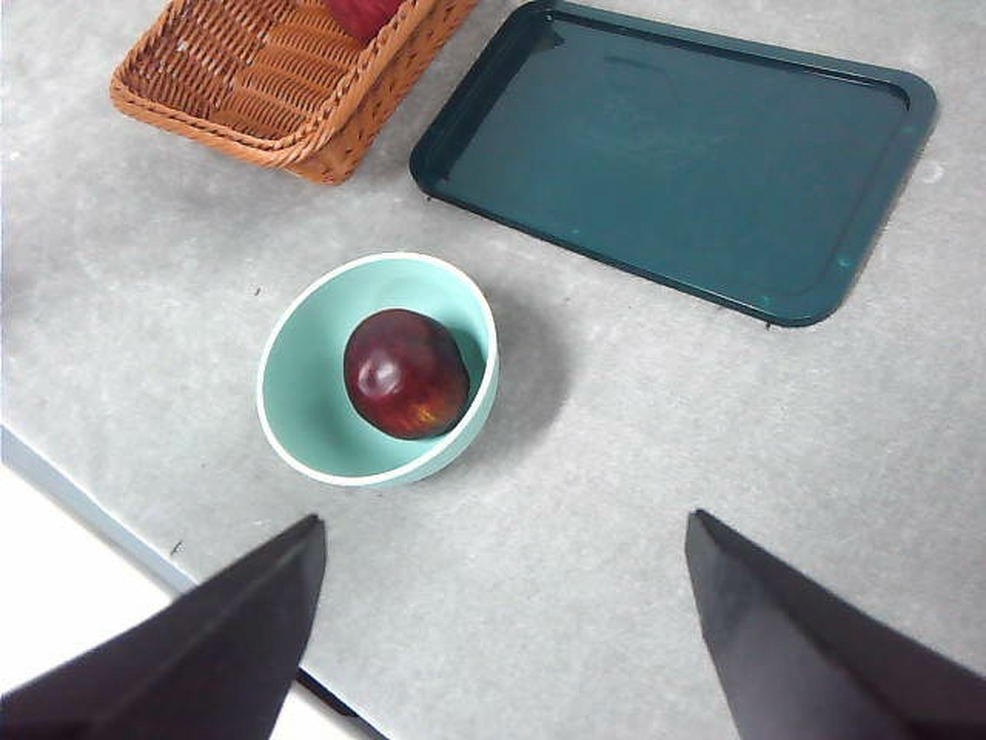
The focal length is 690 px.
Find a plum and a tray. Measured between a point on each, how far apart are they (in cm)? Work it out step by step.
Plum: at (404, 372), depth ≈ 32.0 cm
Tray: at (686, 154), depth ≈ 39.4 cm
Gap across the image ≈ 19.3 cm
Depth gap = 39.4 - 32.0 = 7.4 cm
Total distance = √(gap across the image² + depth gap²) = √(19.3² + 7.4²) = 20.7 cm
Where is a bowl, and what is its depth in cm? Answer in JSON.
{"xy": [295, 387], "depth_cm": 35.2}
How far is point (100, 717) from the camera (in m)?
0.07
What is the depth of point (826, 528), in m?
0.30
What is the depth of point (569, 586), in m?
0.32
